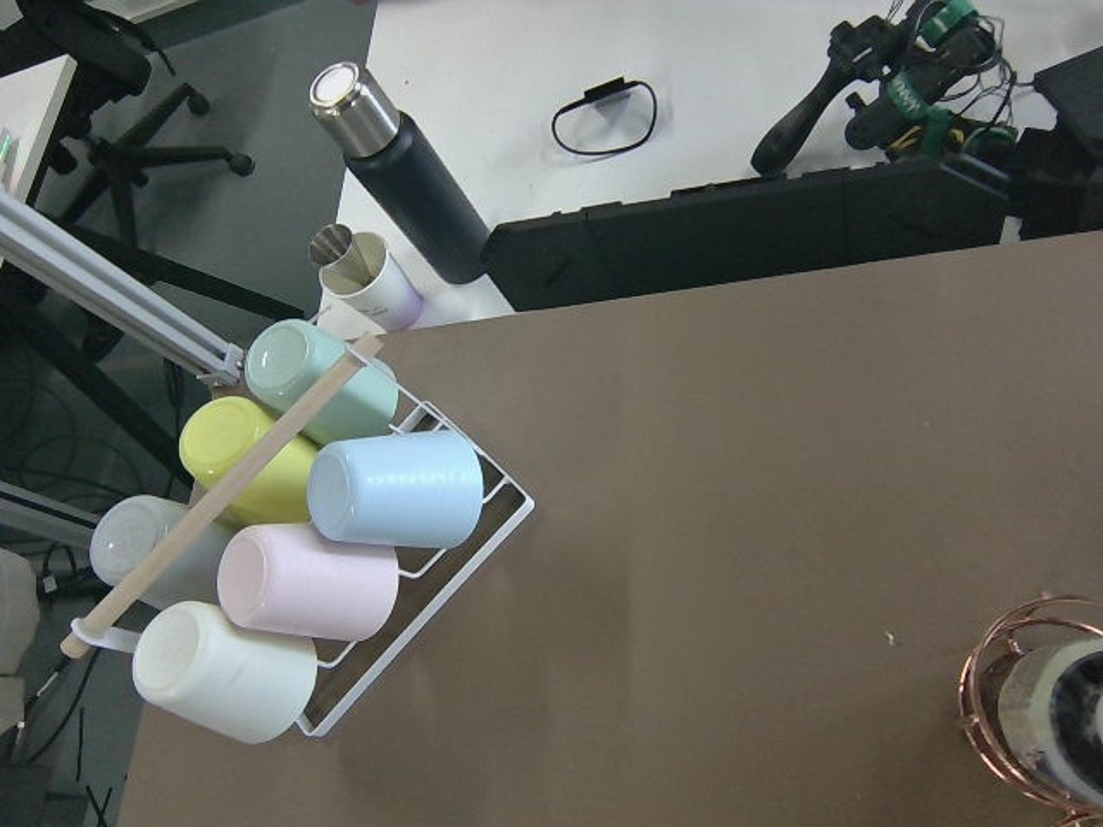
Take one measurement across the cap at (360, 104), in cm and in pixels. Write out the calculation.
Actual span ≈ 5.4 cm
Opposite edges: (328, 130), (380, 88)
Apparent span = √((380 − 328)² + (130 − 88)²) = 67 px
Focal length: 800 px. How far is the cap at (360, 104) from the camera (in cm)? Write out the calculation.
Distance = focal length × actual span / apparent span = 800 × 5.4 / 67 = 64.5 cm
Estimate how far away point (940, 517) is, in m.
0.485
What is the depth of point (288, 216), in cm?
213.7
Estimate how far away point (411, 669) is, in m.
0.565
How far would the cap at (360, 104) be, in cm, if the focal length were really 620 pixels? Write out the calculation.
Distance = focal length × actual span / apparent span = 620 × 5.4 / 67 = 50.0 cm
